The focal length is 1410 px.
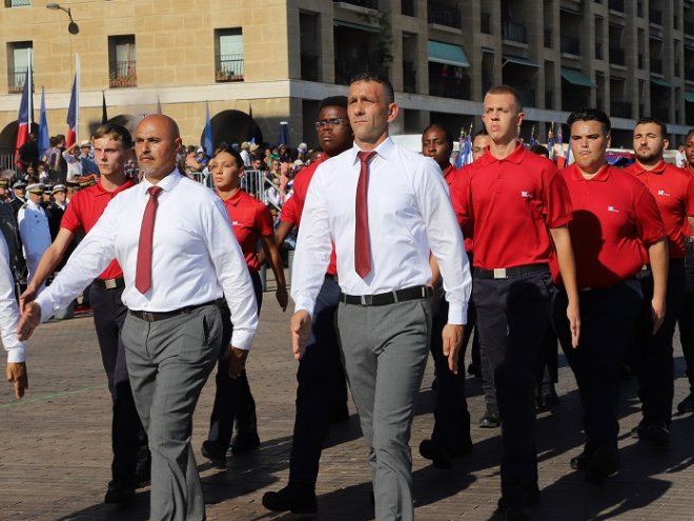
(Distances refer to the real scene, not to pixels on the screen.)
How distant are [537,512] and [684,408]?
3.26 m

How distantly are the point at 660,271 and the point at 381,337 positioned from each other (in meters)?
2.83

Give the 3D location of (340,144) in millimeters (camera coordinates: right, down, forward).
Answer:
(-39, -664, 8095)

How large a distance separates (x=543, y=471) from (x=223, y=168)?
8.85 feet

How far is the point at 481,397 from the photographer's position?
10.8 meters

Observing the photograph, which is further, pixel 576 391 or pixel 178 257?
pixel 576 391

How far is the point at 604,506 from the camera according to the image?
7105 millimetres

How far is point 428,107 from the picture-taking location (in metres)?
48.6

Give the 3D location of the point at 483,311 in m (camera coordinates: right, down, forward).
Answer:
(0.68, 0.25, 7.06)

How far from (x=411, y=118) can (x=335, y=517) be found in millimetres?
41832

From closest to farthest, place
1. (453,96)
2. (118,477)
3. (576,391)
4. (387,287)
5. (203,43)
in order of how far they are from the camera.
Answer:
(387,287) → (118,477) → (576,391) → (203,43) → (453,96)

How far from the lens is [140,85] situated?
42.4 metres

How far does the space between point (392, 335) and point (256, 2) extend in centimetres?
3571

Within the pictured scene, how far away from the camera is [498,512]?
6.94 meters

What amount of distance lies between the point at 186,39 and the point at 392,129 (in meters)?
6.76

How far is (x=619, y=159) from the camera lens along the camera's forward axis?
103 feet

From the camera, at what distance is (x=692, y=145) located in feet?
33.2

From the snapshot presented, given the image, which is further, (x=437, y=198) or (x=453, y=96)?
(x=453, y=96)

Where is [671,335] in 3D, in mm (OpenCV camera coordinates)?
(2010, 462, 8786)

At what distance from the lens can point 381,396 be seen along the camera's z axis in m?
5.77

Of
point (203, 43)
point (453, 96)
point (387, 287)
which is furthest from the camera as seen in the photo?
point (453, 96)

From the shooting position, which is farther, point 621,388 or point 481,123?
point 481,123

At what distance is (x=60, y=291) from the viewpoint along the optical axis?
610 centimetres
